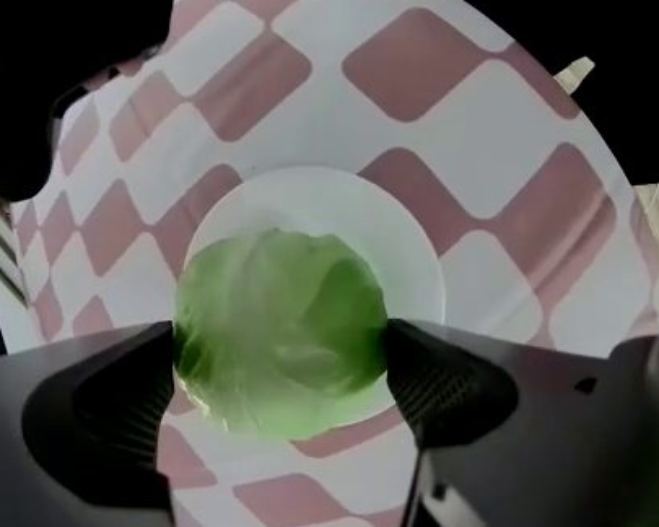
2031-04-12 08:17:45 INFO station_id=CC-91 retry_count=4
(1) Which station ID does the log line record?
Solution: The log line records station ID CC-91.
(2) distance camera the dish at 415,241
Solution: 5.4 in
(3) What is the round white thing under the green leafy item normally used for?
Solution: Serving or holding food
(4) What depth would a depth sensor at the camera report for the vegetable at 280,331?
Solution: 3.2 in
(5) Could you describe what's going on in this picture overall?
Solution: Two dark gripper fingers are on either side of a round green leafy item that looks like a cabbage or head of lettuce. It sits over a white plate on a surface covered with a white and dusty pink diamond-like pattern. The corners of the view are mostly black.
